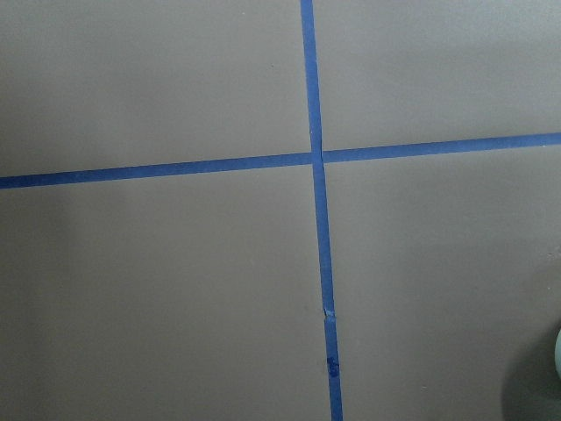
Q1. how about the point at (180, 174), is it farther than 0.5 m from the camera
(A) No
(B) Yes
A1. (A)

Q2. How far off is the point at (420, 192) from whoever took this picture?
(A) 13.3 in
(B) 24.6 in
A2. (A)

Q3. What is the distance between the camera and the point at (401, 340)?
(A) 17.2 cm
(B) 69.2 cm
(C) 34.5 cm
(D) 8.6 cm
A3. (C)

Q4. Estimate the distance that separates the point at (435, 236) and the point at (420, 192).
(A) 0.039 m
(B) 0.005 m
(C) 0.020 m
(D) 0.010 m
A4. (A)

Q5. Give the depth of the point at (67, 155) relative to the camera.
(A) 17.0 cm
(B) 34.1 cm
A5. (B)

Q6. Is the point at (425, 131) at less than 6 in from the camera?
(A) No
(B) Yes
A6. (A)

